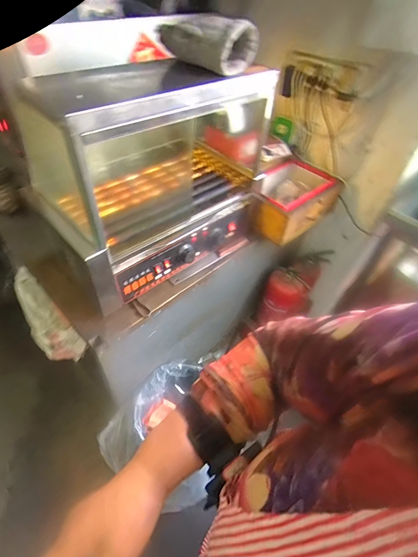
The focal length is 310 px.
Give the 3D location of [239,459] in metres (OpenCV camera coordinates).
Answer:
(0.032, 0.187, 0.317)

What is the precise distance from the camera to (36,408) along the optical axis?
4.213 feet

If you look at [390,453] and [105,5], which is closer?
[390,453]

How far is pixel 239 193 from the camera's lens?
0.93 meters

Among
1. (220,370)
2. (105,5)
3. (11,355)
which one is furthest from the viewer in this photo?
(11,355)

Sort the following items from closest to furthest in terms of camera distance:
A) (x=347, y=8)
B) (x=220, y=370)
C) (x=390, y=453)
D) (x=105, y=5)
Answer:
(x=390, y=453), (x=220, y=370), (x=347, y=8), (x=105, y=5)

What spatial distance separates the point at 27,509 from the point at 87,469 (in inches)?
8.08

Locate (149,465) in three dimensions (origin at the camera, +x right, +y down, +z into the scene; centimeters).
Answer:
(-5.6, 17.5, 28.6)

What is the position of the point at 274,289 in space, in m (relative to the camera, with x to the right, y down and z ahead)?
(0.269, 0.047, 1.260)

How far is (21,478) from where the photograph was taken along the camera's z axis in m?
1.12

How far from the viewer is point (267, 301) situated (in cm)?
128.6

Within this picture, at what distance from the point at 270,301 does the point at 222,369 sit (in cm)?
97.4

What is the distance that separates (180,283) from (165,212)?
214 mm

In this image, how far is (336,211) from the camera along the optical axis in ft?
3.84

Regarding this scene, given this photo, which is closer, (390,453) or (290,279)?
(390,453)

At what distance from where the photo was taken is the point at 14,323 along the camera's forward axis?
1482mm

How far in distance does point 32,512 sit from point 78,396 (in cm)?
39.8

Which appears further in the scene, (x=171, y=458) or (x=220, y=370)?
(x=220, y=370)

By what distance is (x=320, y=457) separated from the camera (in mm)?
202

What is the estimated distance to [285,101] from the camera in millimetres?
1039

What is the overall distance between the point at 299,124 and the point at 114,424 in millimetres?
1192

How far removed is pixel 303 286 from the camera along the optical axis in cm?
123.4

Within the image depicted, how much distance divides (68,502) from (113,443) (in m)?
0.33
